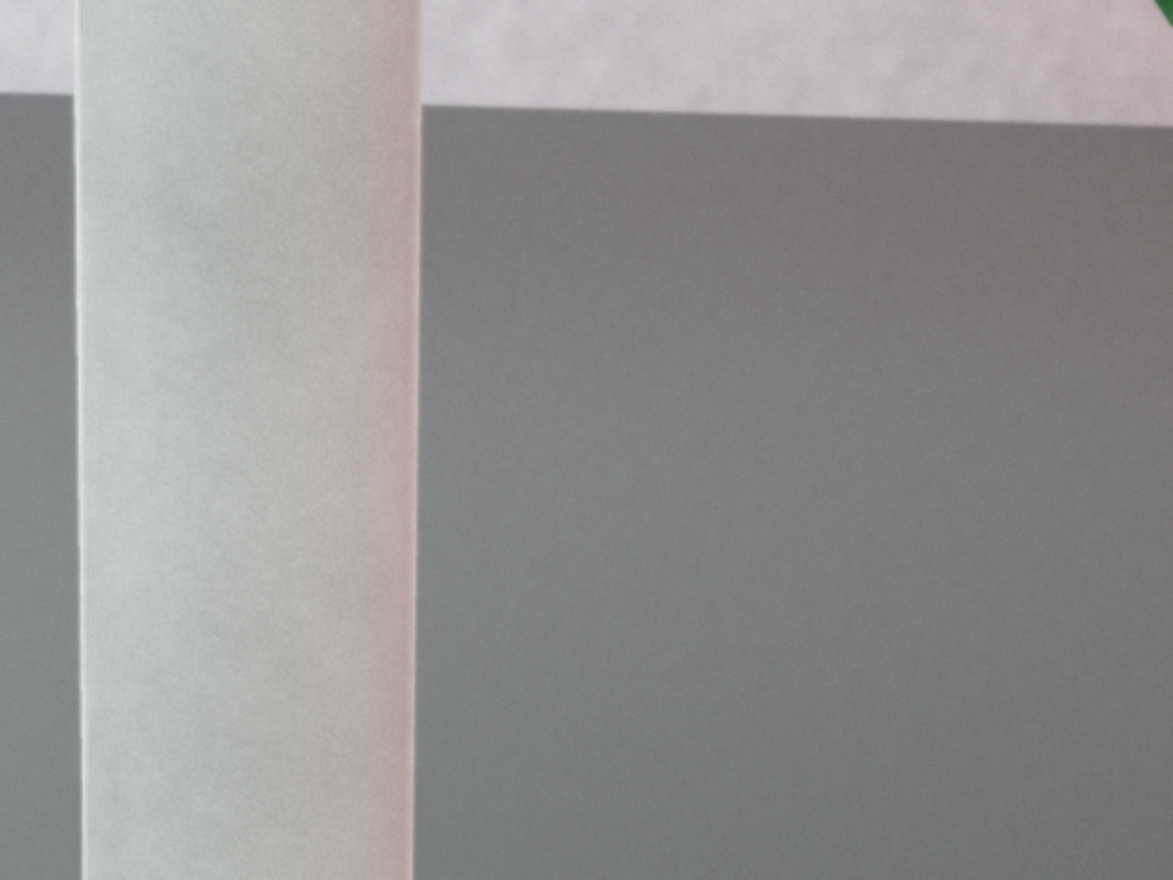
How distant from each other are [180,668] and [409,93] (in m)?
0.083

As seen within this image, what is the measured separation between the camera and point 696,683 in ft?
4.861

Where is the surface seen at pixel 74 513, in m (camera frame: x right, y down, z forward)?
(-0.267, 0.039, 1.758)

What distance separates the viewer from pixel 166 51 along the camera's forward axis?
43.7cm

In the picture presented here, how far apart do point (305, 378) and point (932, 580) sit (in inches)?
51.13

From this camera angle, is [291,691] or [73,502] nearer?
[291,691]

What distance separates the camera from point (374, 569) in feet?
1.509

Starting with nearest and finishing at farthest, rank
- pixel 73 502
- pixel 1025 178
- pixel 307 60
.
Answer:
pixel 307 60 → pixel 73 502 → pixel 1025 178

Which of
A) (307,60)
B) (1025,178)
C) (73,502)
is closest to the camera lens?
(307,60)

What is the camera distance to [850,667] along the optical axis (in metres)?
1.530

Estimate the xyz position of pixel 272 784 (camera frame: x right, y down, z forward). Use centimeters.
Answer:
(-4.3, 4.7, 45.7)

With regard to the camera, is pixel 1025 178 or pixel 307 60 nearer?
pixel 307 60

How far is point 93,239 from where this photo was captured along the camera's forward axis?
452mm

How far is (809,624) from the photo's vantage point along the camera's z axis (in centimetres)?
161.0

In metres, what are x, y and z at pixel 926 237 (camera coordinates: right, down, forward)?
(0.333, -0.199, 3.299)

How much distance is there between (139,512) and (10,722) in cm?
92.1

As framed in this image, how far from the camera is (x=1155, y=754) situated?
1.411m

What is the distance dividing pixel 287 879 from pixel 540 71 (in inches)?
163.67

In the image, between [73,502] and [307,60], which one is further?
[73,502]

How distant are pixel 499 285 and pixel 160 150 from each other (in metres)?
2.316

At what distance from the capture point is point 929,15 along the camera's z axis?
4.785 m

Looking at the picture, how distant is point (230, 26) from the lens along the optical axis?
1.428 ft
